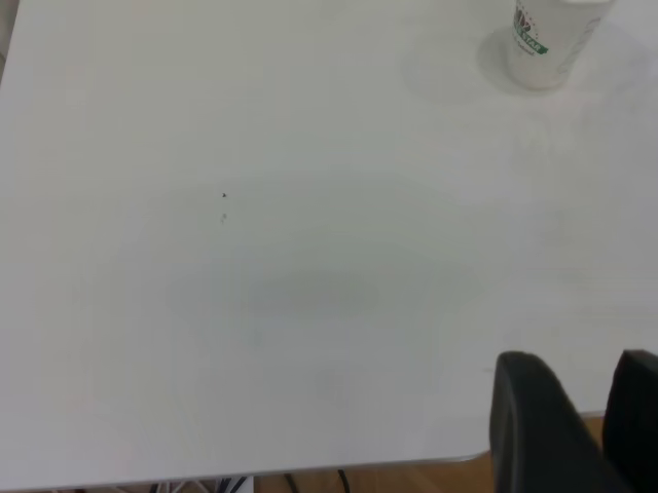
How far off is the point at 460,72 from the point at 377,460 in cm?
36.7

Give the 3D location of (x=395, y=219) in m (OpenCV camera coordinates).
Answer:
(0.051, -0.030, 0.537)

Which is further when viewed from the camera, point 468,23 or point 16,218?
point 468,23

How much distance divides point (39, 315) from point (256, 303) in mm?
172

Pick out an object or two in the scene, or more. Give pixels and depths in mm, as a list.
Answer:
- white worktop (308, 257): 524 mm

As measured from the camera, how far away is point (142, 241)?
53.3 cm

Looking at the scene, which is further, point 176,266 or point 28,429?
point 176,266

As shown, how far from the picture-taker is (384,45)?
0.621 metres

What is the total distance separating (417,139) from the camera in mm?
573

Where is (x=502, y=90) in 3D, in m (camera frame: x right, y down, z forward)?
(0.156, -0.153, 0.594)

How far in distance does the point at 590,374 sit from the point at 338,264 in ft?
0.689

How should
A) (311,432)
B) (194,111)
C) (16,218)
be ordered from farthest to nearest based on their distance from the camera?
(194,111) → (16,218) → (311,432)

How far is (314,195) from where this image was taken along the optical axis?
0.549m

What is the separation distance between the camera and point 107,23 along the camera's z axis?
25.25 inches

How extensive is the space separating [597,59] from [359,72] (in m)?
0.228

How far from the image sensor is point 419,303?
504 mm

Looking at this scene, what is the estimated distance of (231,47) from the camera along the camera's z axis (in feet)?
2.047

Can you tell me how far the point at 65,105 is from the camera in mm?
597
